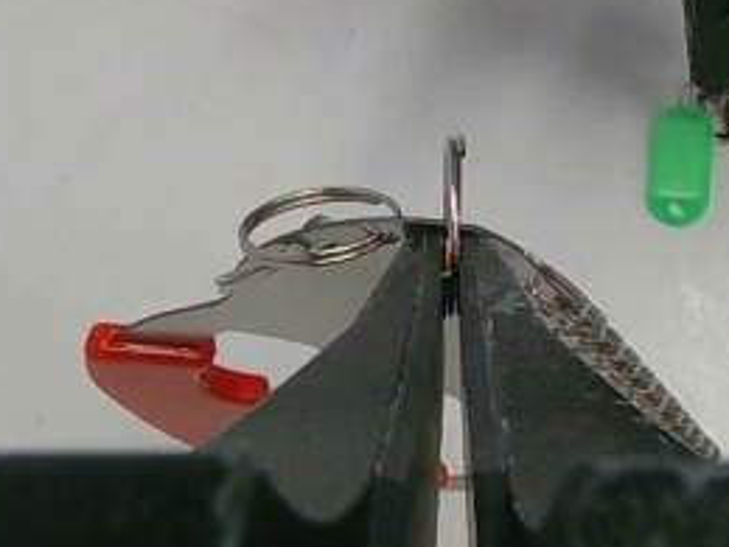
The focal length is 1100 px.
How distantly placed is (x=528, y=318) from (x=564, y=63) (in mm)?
321

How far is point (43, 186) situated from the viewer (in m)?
0.428

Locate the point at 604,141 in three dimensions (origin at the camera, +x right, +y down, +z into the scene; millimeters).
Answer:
(89, -49, 401)

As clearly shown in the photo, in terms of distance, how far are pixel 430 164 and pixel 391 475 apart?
33.8 centimetres

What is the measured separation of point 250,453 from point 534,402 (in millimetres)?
25

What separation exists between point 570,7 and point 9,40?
0.755 feet

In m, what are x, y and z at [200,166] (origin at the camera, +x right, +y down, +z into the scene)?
(-0.061, -0.041, 0.422)

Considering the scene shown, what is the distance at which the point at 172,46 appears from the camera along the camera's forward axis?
0.446 m

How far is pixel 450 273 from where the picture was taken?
138 millimetres

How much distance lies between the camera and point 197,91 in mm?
435

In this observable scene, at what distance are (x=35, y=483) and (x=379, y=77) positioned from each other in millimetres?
399

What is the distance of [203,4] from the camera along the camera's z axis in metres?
0.452

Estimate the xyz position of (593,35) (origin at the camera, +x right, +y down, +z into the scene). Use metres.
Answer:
(0.090, -0.093, 0.419)

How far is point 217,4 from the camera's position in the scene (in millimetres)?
451

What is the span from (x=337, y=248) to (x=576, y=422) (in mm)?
76

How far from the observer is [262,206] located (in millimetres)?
407

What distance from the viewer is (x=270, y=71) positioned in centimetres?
43.4

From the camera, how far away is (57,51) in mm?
452
